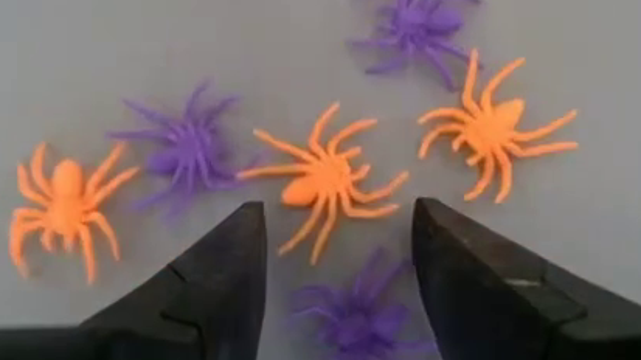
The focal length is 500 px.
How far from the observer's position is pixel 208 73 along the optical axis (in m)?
0.120

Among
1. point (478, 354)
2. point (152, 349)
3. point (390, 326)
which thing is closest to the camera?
point (152, 349)

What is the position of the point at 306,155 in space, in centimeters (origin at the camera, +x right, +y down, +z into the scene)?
(-0.3, -0.6, 11.6)

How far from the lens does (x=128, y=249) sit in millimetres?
112

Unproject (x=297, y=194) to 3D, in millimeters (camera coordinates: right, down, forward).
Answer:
(-5, 3, 114)

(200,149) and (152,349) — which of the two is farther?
(200,149)

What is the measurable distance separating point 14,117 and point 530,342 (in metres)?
0.118

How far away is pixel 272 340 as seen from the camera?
110mm

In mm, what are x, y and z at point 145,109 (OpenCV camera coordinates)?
(-42, -17, 117)

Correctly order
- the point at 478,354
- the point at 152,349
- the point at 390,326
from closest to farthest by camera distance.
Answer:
the point at 152,349, the point at 478,354, the point at 390,326

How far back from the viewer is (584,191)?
0.118m

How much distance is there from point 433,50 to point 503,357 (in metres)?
0.075

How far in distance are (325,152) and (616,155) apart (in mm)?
67

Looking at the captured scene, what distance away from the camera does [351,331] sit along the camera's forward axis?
11.1cm

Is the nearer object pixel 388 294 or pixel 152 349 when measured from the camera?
pixel 152 349

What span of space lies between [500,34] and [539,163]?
0.108 ft

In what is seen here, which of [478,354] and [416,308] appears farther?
[416,308]

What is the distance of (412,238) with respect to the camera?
0.110m

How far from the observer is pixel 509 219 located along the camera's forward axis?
11.6cm

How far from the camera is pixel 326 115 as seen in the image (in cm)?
11.9

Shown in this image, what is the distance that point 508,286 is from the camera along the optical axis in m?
0.071

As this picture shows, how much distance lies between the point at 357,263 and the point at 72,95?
0.260 feet

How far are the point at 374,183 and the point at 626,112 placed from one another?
62mm
